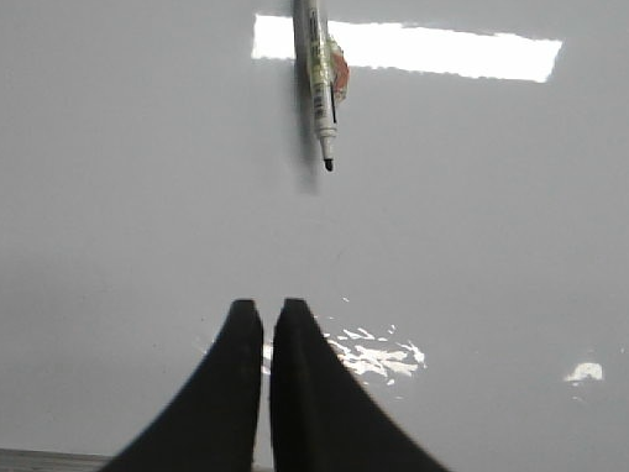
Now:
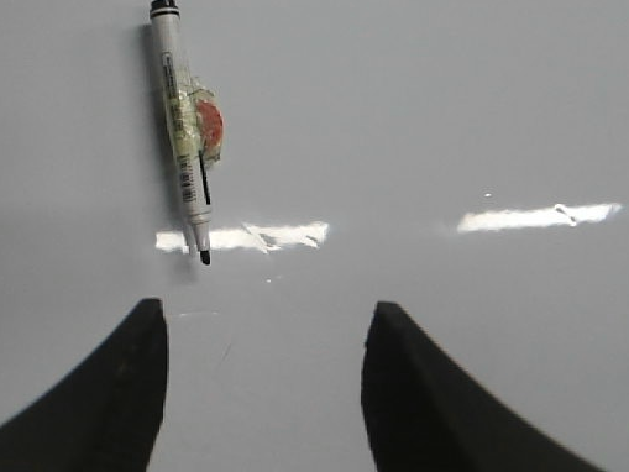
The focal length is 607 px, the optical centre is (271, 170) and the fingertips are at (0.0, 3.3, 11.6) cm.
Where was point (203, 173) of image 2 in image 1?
[332, 100]
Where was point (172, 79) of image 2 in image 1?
[315, 27]
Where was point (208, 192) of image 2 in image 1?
[335, 116]
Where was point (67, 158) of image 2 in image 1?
[227, 84]
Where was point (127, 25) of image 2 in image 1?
out of view
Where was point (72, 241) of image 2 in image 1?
[224, 145]
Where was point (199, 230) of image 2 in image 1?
[326, 142]
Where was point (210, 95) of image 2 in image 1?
[341, 51]
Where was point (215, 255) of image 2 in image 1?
[336, 165]
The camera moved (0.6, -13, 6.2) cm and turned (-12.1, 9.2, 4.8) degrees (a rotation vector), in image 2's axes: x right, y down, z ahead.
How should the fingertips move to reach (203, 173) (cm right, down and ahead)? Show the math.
In image 1: (332, 100)
Lens distortion: small
Corrected for the turn = (332, 100) rotated by (12.1, -9.2, -4.8) degrees = (223, -36)
Parallax in y = -36 − 173 = -209 px
Pixels from centre = -36 − 170 = -206 px
Depth = (focal length × move down − pixels from centre × move ahead) / parallax = (607 × (-13) − (-206) × 6.2) / (-209) = (-7891 − (-1277.2)) / (-209) = -6613.8 / (-209) = 31.6 cm
Right of the camera = (x − centre x) × depth / focal length = (203 − 271) × 31.6 / 607 = -3.5 cm
Down from the camera = (y − centre y) × depth / focal length = (173 − 170) × 31.6 / 607 = 0.2 cm
Offset = (right, down, depth) − fingertips = (-3.5, 0.2, 31.6) − (0.0, 3.3, 11.6) = (-3.5, -3.1, 20.0) cm
If I closed now, would that point be between the fingertips? no
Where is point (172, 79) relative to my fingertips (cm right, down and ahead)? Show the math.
In image 1: (315, 27)
Lens distortion: small
Corrected for the turn = (315, 27) rotated by (12.1, -9.2, -4.8) degrees = (198, -118)
Parallax in y = -118 − 79 = -197 px
Pixels from centre = -118 − 170 = -288 px
Depth = (focal length × move down − pixels from centre × move ahead) / parallax = (607 × (-13) − (-288) × 6.2) / (-197) = (-7891 − (-1785.6)) / (-197) = -6105.4 / (-197) = 31.0 cm
Right of the camera = (x − centre x) × depth / focal length = (172 − 271) × 31.0 / 607 = -5.1 cm
Down from the camera = (y − centre y) × depth / focal length = (79 − 170) × 31.0 / 607 = -4.6 cm
Offset = (right, down, depth) − fingertips = (-5.1, -4.6, 31.0) − (0.0, 3.3, 11.6) = (-5.1, -7.9, 19.4) cm
If I closed now, would that point be between the fingertips? no
